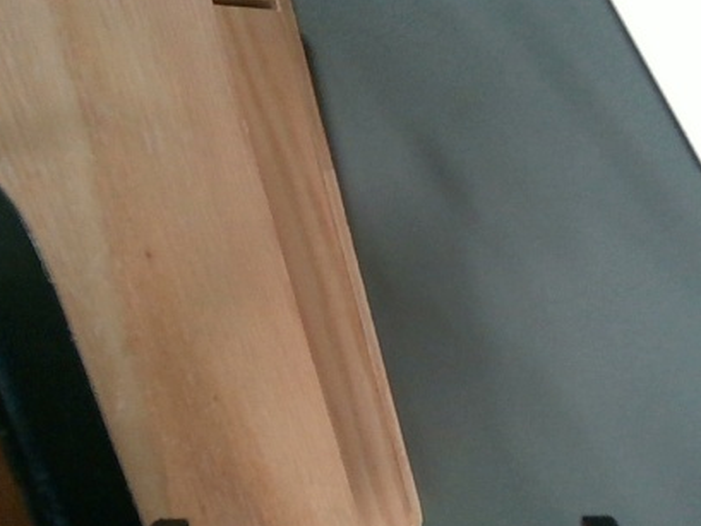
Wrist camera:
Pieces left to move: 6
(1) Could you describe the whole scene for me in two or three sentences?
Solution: This is a close, slightly blurry view of a light brown wooden piece with visible grain and a stepped strip along its right edge. A smooth grey surface fills most of the right side, with a bright white area in the top right corner. A dark, curved shape shows at the lower left.
(2) Which one is closer to the lens, the point at (x=297, y=453) or the spot at pixel (x=26, y=386), in this image?
Solution: the spot at pixel (x=26, y=386)
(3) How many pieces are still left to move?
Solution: 6 pieces
(4) From this vantage point, how far off is the point at (x=648, y=316)? Roughly is fine.
Solution: 12 inches
(5) Please tell me the depth of the point at (x=451, y=518) as seen from the camera. Roughly is fine.
Solution: 16 inches
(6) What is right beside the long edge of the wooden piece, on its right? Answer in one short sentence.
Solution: A plain grey surface is right beside the wooden piece.
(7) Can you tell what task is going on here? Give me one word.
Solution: Unclear
(8) Need depth of the point at (x=470, y=427) from the camera. Roughly is fine.
Solution: 15 inches
